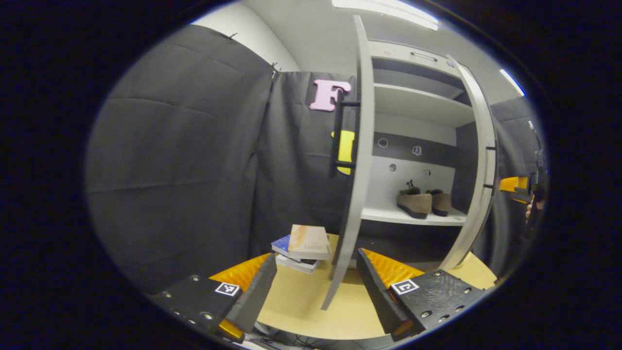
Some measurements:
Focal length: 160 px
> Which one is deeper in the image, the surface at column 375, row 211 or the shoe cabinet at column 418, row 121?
the shoe cabinet at column 418, row 121
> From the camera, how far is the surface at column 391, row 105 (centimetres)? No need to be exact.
54 centimetres
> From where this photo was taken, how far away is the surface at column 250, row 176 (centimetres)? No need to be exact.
111 centimetres
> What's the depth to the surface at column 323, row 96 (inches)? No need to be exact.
42 inches
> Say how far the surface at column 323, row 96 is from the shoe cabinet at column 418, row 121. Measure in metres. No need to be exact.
0.76 metres
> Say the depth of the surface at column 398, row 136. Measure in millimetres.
638 millimetres
